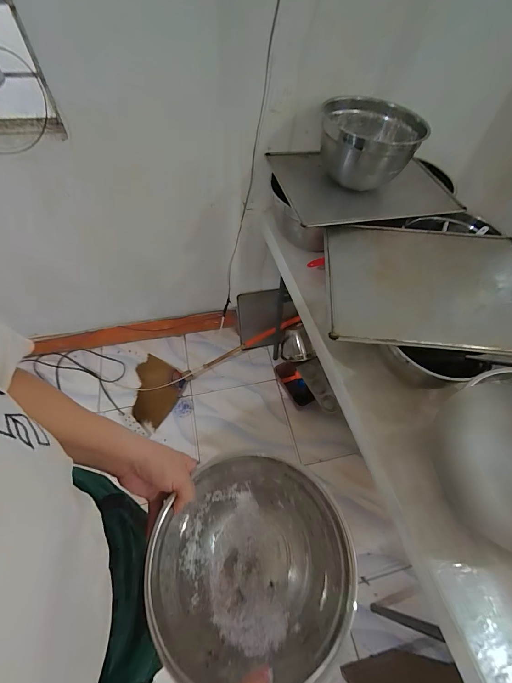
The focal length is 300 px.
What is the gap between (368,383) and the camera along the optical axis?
0.646 meters

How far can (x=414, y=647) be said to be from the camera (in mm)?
949

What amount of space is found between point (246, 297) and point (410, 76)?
0.921m

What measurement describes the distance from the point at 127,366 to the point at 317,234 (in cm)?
111.2

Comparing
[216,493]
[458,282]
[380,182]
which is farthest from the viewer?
[380,182]

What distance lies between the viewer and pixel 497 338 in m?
0.582

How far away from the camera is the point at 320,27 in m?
0.671

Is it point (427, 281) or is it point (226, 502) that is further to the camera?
point (427, 281)

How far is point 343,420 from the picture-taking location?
50.99 inches

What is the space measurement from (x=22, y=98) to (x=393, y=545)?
1737 mm

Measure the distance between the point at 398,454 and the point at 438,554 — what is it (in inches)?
6.27

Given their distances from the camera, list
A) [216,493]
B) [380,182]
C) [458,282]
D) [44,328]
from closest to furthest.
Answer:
[216,493], [458,282], [380,182], [44,328]

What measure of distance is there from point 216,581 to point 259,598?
6.3 centimetres

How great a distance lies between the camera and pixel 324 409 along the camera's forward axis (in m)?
1.325

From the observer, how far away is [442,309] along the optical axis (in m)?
0.636

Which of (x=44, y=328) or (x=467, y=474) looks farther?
(x=44, y=328)

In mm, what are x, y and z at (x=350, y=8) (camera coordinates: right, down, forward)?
(209, -741, 666)

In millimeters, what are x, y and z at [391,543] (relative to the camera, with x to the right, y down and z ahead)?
(488, 730, 1094)

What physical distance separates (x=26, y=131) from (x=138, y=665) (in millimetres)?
1161

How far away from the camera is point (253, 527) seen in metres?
0.470

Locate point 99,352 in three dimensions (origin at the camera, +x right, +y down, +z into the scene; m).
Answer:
(-0.775, 0.055, 1.499)

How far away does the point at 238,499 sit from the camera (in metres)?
0.474

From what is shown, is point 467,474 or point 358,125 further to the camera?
point 358,125
